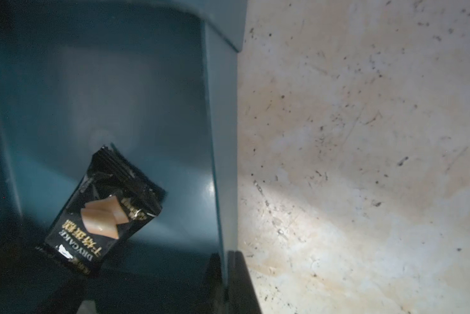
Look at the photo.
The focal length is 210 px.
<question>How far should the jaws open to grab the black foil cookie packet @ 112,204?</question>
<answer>The black foil cookie packet @ 112,204: about 5 centimeters.</answer>
